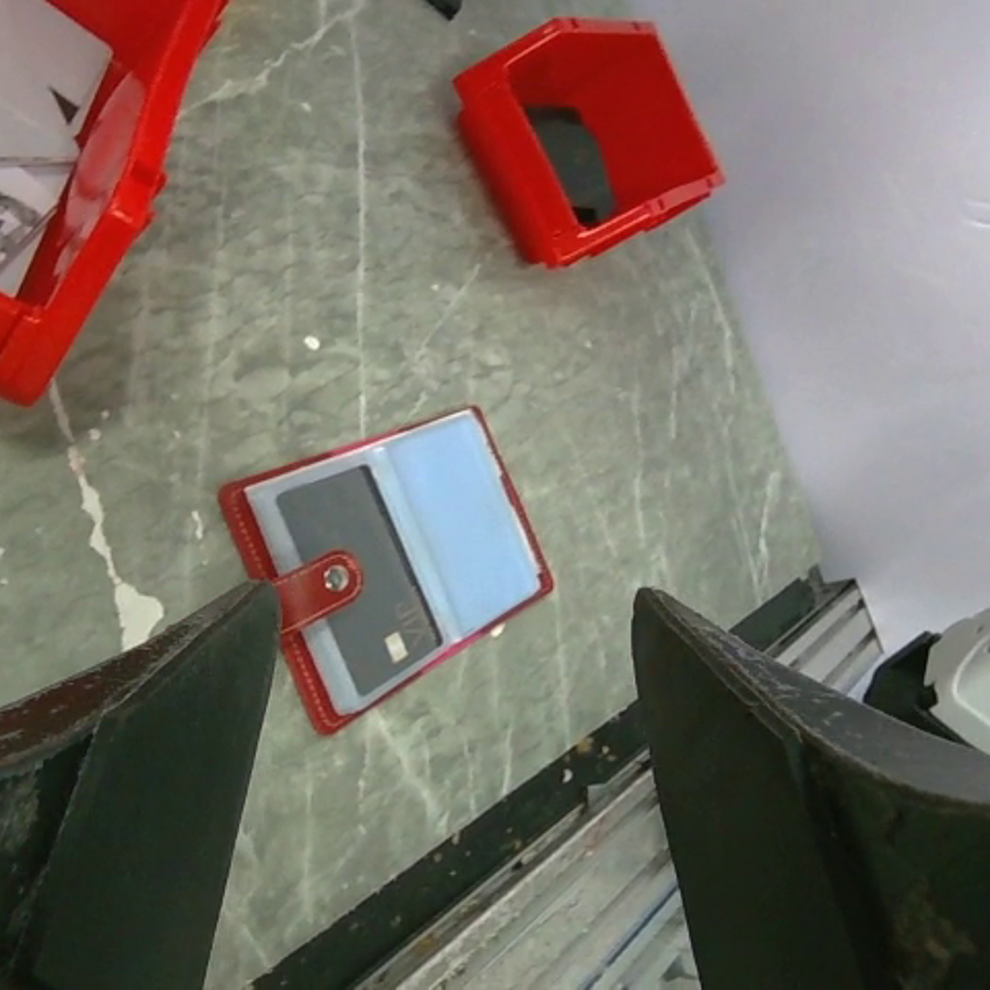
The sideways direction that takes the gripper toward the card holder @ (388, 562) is left.
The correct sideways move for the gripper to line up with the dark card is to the left.
